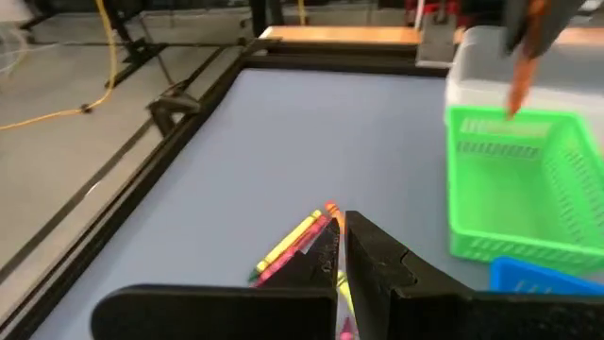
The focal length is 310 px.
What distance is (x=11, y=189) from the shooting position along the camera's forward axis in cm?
165.6

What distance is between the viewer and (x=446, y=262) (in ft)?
0.828

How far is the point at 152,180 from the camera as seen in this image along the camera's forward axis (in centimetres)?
35.3

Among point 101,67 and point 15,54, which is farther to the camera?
point 15,54

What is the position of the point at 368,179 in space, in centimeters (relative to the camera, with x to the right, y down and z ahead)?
(6.7, 0.7, 32.3)

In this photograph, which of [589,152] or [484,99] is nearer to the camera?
[589,152]

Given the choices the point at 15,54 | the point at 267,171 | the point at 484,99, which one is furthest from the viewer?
the point at 15,54

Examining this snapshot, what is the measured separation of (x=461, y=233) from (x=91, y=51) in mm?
3650

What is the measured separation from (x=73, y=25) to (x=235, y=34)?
2.227m

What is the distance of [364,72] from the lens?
46.7cm

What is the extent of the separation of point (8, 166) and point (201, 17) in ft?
7.180

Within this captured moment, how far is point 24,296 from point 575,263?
0.421 meters

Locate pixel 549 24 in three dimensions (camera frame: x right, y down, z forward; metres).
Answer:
(0.120, -0.073, 0.148)

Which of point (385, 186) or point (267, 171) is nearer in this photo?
point (385, 186)

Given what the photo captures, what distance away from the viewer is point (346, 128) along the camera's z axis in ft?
1.262

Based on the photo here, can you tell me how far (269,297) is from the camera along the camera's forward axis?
0.113 feet

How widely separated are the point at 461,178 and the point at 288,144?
0.196 meters

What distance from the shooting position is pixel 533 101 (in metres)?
0.372

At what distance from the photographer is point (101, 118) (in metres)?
2.044

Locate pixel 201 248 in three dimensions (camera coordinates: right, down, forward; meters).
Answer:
(-0.098, 0.072, 0.288)

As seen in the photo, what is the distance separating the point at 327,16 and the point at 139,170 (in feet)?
9.066

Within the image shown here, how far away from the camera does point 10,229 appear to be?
1450 mm

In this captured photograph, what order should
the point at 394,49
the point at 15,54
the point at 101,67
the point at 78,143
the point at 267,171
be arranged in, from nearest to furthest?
1. the point at 267,171
2. the point at 394,49
3. the point at 78,143
4. the point at 101,67
5. the point at 15,54
